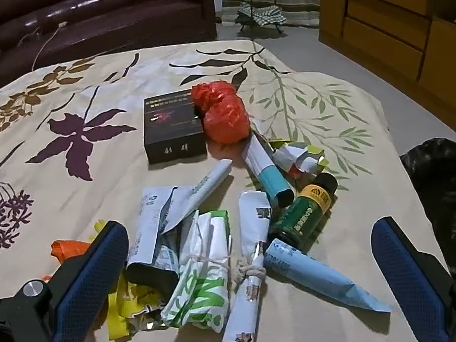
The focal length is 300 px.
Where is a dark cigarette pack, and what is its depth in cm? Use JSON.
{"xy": [171, 124], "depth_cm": 27.9}
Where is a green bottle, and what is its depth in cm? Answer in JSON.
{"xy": [294, 228], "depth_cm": 18.3}
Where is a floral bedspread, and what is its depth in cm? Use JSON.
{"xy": [11, 173], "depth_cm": 25.1}
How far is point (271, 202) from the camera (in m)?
0.205
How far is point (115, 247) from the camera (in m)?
0.097
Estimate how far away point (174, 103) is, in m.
0.307
